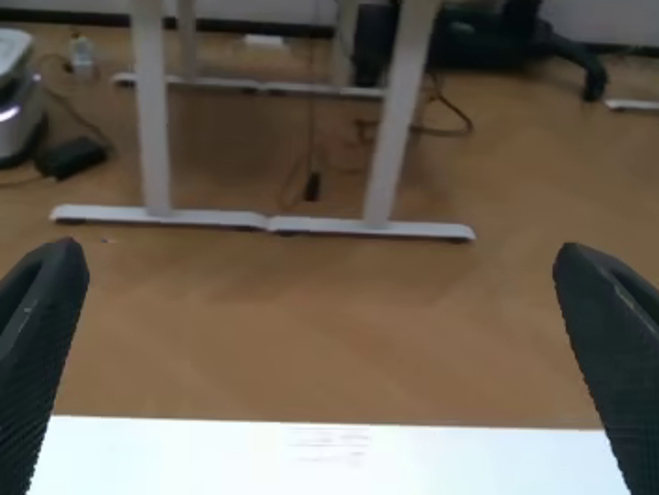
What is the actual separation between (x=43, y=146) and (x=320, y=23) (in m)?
1.690

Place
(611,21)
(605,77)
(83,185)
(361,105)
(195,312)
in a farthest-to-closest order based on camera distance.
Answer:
(611,21) > (605,77) > (361,105) > (83,185) > (195,312)

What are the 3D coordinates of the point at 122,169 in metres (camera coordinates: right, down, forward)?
(-0.657, -0.248, 1.882)

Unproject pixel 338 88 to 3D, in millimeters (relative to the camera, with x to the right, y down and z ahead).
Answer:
(31, -639, 2511)

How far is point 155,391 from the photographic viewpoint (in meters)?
1.211

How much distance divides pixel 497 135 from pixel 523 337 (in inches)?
43.67

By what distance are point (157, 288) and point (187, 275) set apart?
0.087 metres

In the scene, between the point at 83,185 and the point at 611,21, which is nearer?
the point at 83,185

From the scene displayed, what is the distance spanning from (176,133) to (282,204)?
549 millimetres

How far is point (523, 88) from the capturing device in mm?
2785

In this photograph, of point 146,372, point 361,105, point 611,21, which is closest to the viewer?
point 146,372

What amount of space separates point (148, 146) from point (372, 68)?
137.6cm

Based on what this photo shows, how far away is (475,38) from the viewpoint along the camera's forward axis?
2.788 metres

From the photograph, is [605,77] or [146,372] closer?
[146,372]

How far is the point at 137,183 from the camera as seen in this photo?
182.4 cm

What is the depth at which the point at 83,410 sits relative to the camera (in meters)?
1.150

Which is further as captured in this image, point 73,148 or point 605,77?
point 605,77

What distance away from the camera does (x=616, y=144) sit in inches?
96.40

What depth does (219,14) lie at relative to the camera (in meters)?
3.039

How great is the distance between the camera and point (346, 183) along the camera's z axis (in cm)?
197.1

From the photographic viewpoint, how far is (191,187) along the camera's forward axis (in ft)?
6.045

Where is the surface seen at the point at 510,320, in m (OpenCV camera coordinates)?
(0.446, 0.183, 1.544)

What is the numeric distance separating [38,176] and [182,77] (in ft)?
2.717
